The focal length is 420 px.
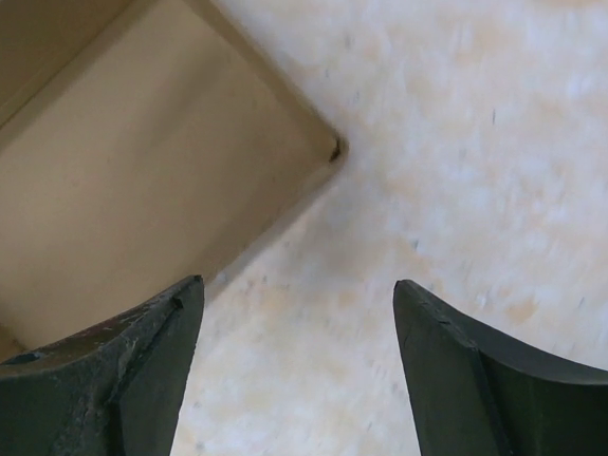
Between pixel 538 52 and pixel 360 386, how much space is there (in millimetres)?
245

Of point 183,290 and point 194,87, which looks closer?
point 183,290

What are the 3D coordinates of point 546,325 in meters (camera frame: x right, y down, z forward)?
(0.155, 0.063, 0.262)

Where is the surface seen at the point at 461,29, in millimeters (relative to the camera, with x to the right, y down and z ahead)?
(101, -128, 267)

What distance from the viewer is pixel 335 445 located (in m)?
0.270

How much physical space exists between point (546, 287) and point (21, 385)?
11.18 inches

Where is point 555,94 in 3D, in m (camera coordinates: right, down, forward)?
(0.160, -0.085, 0.262)

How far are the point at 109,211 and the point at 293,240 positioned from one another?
0.128 meters

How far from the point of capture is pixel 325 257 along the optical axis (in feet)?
0.891

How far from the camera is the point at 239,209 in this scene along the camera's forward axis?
275mm

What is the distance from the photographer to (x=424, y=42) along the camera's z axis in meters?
0.268

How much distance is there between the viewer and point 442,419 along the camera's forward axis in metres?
0.100

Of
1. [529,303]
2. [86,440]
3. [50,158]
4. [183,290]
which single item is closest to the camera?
[86,440]

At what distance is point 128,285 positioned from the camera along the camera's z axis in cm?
28.1

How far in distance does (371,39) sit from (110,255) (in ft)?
0.743

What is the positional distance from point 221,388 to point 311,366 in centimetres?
6.3

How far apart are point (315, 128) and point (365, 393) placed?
0.177m

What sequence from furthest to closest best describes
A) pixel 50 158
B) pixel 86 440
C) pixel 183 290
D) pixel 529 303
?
pixel 50 158 → pixel 529 303 → pixel 183 290 → pixel 86 440

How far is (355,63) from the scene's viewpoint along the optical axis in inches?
10.67

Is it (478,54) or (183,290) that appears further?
(478,54)

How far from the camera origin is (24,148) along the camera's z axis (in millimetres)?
287

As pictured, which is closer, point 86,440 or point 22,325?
point 86,440

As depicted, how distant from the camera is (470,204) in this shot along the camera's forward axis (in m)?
0.265
